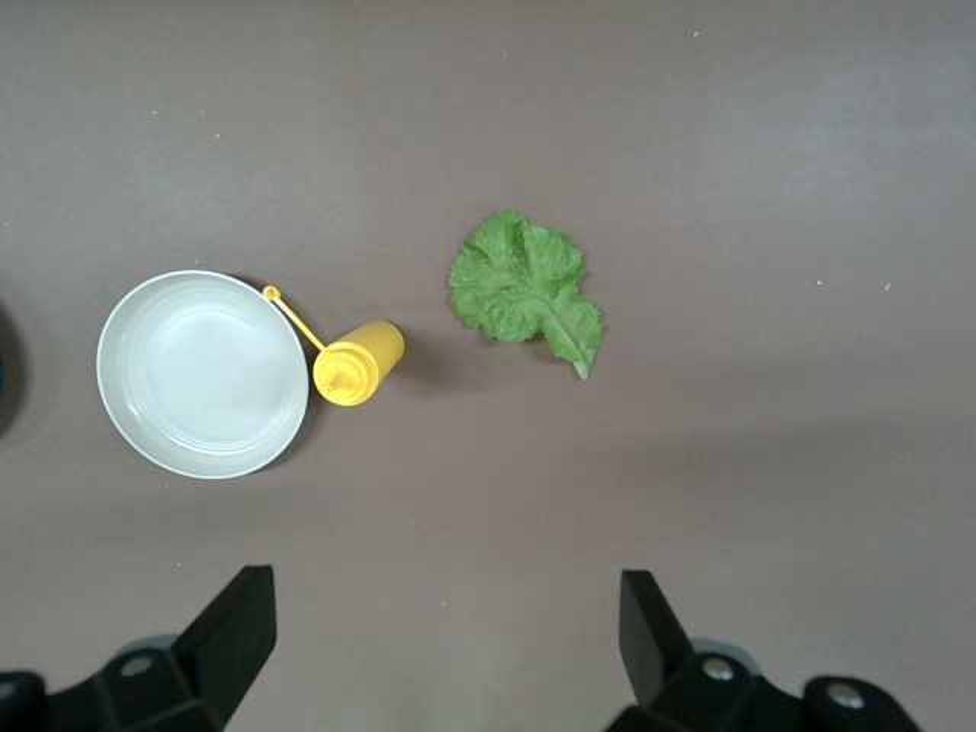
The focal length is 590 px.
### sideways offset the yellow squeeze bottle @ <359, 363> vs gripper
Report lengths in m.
left: 0.08

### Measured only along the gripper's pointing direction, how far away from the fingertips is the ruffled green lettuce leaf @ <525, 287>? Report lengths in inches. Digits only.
15

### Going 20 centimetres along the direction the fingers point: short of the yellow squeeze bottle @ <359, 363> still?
Yes.

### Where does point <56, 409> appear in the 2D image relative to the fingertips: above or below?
Above.

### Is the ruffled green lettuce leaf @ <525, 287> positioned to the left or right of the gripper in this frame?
right

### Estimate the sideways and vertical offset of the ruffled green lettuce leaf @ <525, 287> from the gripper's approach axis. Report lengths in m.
right: 0.05 / up: 0.09

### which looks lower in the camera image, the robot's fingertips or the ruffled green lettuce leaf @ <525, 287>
The robot's fingertips.

